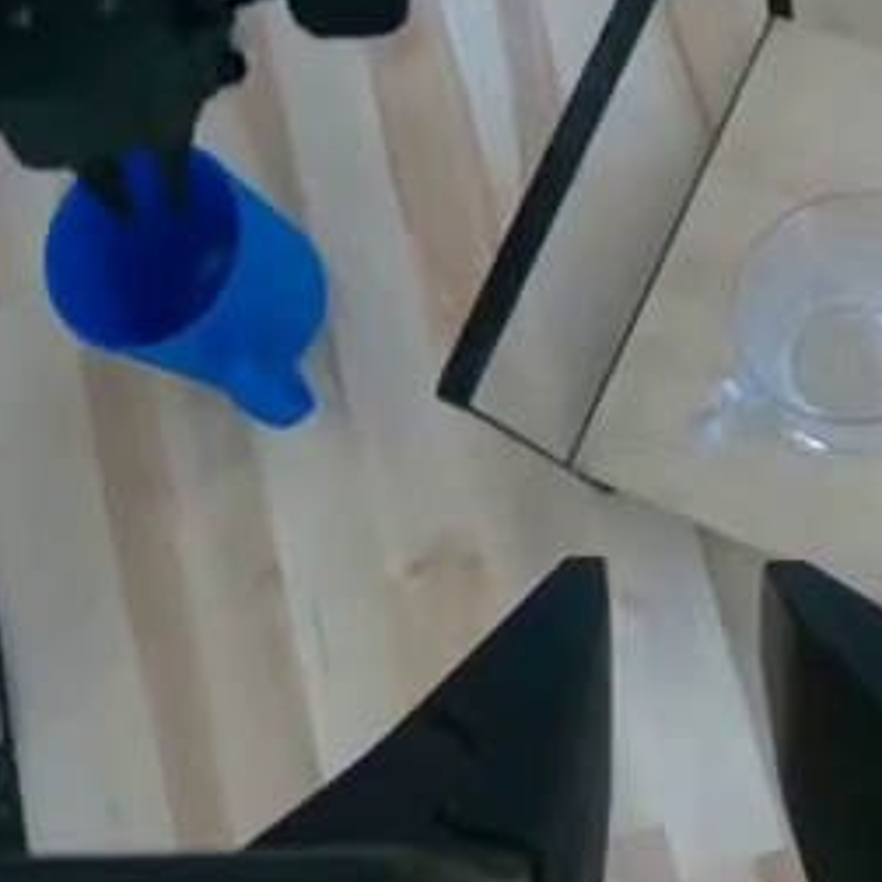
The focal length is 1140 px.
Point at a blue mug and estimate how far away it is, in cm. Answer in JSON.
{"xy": [194, 257], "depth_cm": 49.3}
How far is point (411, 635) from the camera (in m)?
0.474
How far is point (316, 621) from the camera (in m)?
0.484
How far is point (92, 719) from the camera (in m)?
0.495
